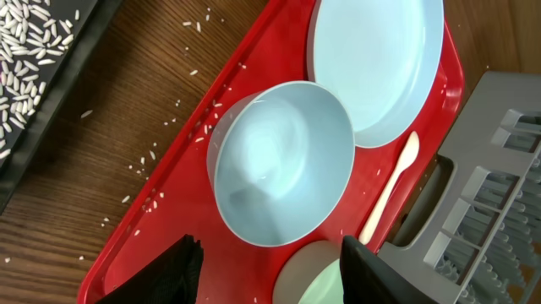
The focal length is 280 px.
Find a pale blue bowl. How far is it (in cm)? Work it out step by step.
Pixel: (282, 144)
Edge pixels: (260, 94), (307, 233)
Apparent size = √((307 - 260)² + (233 - 94)²) = 147 px
Real size ≈ 11.4 cm
Depth = focal length × real size / apparent size = 280 × 11.4 / 147 = 21.7 cm
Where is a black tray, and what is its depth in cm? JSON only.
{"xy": [61, 78], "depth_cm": 14.2}
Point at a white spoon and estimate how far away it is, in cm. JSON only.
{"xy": [408, 155], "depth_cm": 34.4}
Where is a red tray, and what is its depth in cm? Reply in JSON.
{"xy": [241, 265], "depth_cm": 25.1}
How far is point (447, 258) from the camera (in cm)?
34.4
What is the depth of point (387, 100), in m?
0.30
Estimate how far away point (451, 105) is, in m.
0.36
